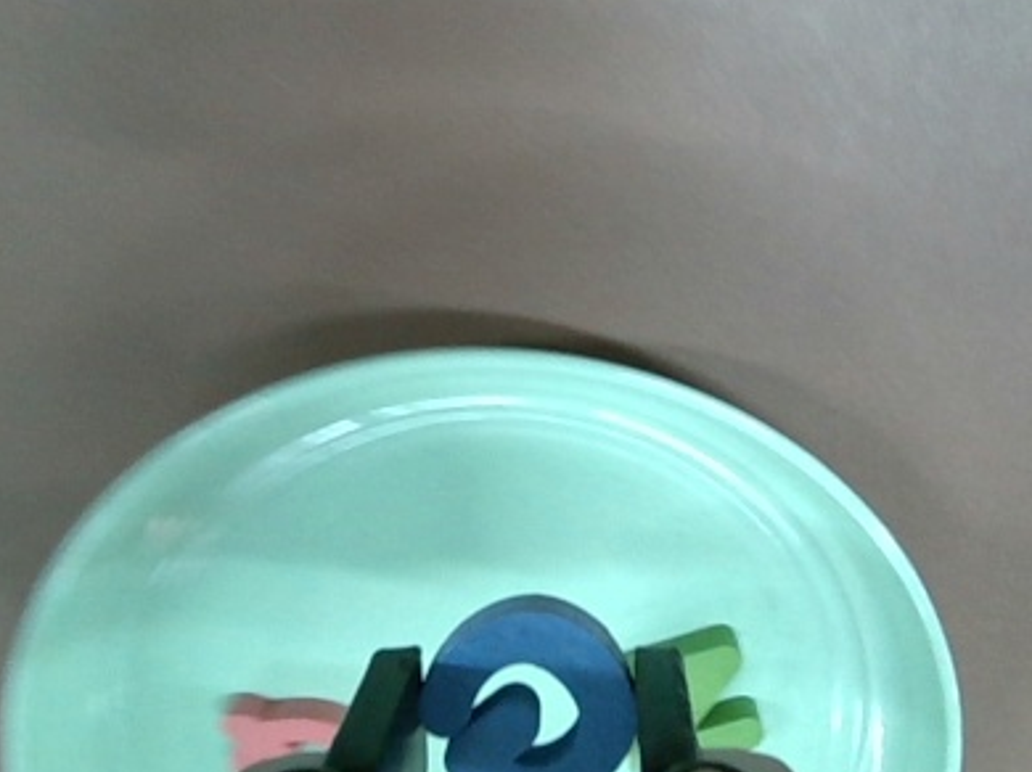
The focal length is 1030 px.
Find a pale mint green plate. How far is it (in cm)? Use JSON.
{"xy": [342, 511], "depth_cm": 21.5}
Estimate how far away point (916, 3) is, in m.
0.193
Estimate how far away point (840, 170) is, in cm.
20.2
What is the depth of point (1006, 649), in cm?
23.5
